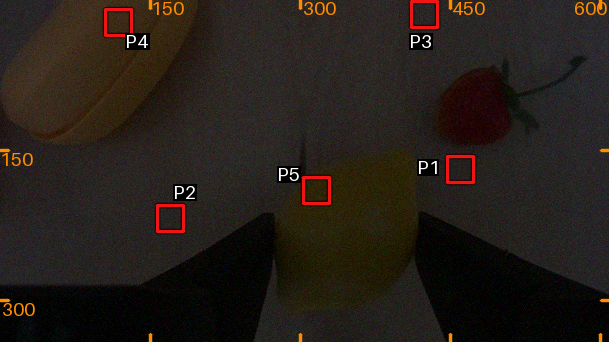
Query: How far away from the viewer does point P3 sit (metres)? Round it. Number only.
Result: 0.12
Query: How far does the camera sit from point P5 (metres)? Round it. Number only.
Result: 0.09
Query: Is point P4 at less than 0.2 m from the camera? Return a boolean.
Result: True
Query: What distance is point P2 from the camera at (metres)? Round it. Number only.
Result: 0.12
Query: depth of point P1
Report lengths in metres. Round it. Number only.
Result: 0.12
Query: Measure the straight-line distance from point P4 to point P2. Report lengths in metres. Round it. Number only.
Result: 0.07
